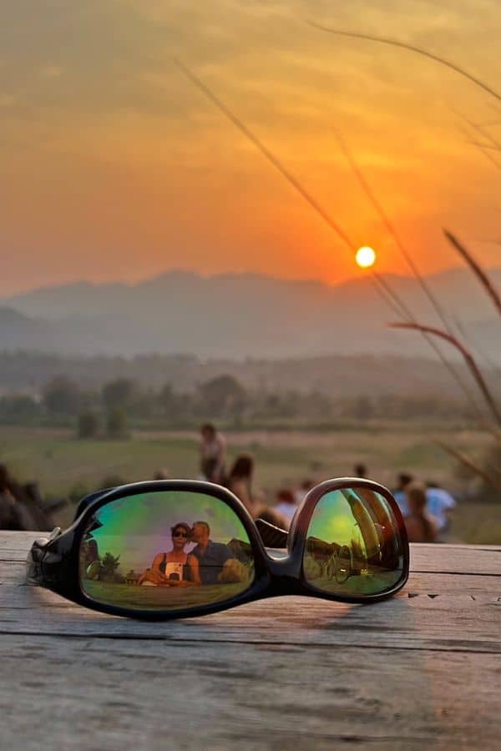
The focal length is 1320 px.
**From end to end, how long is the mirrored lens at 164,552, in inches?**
Roughly 2.4 inches at its longest.

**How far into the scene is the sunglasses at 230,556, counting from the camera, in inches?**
Approximately 18.5 inches.

